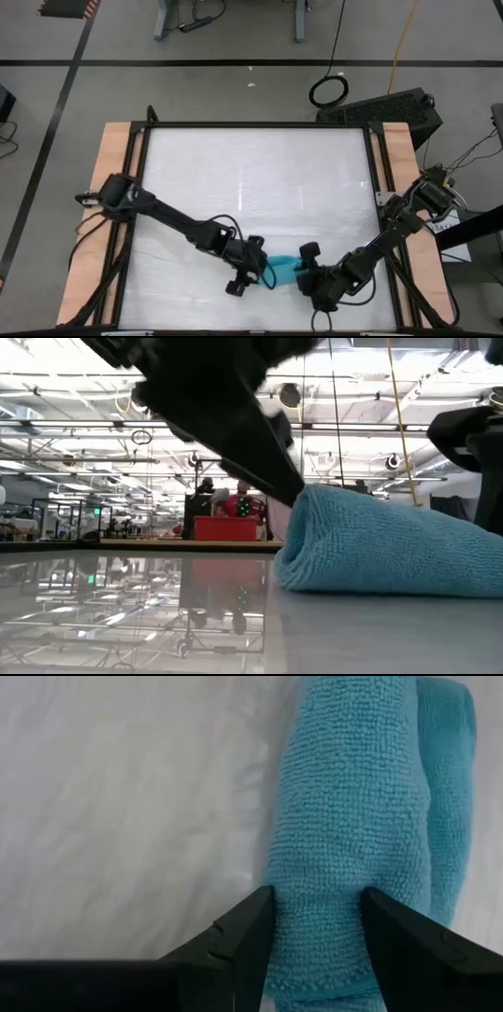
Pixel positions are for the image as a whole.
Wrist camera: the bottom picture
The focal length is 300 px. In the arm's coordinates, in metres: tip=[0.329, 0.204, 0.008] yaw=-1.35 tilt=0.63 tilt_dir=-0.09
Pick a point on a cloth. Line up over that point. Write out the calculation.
Cloth: pixel (350, 835)
Spot straight below the gripper: (318, 896)
Error right in the picture ≈ 0.004 m
Error up in the picture ≈ 0.018 m
Picture right, in the arm's axes = (cos(yaw), sin(yaw)) = (cos(-1.35), sin(-1.35)) = (0.219, -0.976)
Picture up, in the arm's axes = (-sin(yaw), cos(yaw)) = (0.976, 0.219)
Move = error right × picture right + error up × picture up = 0.004 × (0.219, -0.976) + 0.018 × (0.976, 0.219) = (0.018, 0.000) m
Target = tip + move = (0.329, 0.204) + (0.018, 0.000) = (0.347, 0.204) m
Length of the move = √(0.018² + 0.000²) = 0.018 m
Lined up before the move (within 0.02 m)? 0.018 < 0.02, so yes
